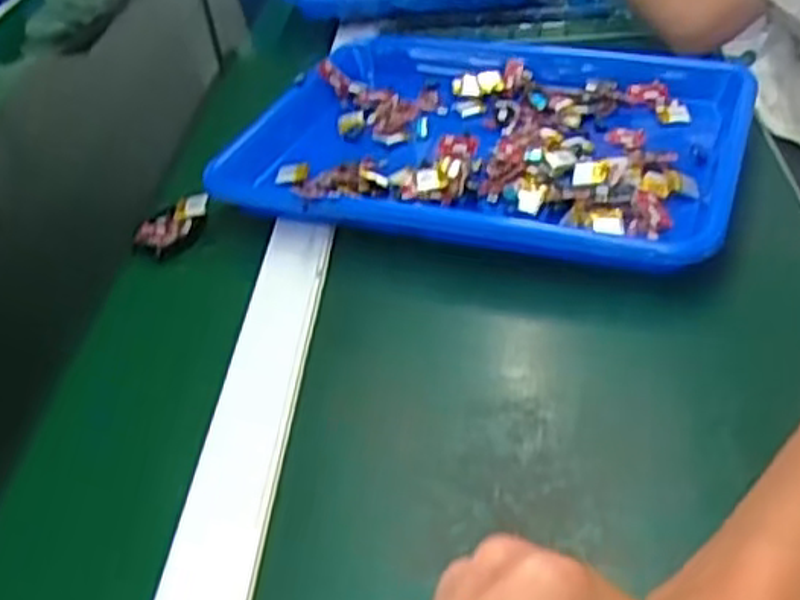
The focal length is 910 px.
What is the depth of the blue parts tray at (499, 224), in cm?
64.7
